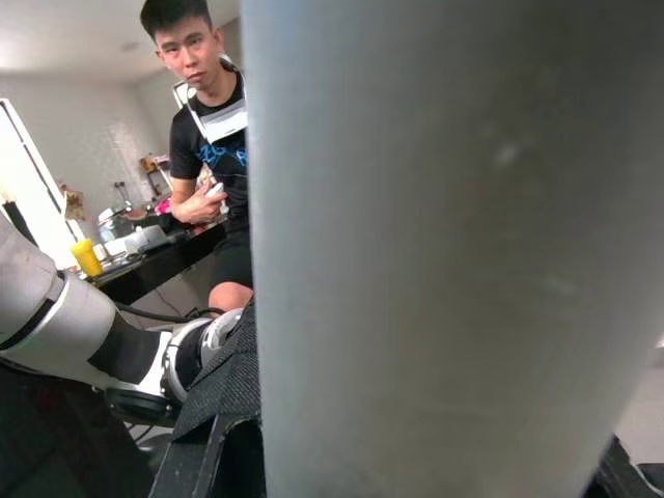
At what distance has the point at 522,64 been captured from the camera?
37mm

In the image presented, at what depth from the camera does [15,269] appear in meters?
0.260

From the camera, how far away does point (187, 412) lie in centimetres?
6.9

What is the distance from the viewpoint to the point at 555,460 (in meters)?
0.057

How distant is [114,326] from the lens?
0.309 m

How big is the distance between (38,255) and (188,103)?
92.4cm

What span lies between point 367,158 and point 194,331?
0.300 metres

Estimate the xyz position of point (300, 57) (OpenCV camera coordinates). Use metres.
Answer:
(-0.003, -0.019, 0.042)

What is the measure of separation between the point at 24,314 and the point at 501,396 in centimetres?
30.9

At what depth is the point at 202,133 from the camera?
1088 millimetres

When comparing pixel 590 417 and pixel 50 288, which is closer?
pixel 590 417

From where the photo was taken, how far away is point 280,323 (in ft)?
0.180

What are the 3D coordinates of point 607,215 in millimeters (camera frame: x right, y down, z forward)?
(28, -3, 42)

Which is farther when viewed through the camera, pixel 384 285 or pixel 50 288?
pixel 50 288

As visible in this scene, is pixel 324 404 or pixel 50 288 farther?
pixel 50 288

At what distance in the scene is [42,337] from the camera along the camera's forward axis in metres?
0.272

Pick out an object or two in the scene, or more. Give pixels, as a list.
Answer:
- person [213, 135]

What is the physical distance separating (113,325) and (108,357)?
0.024m
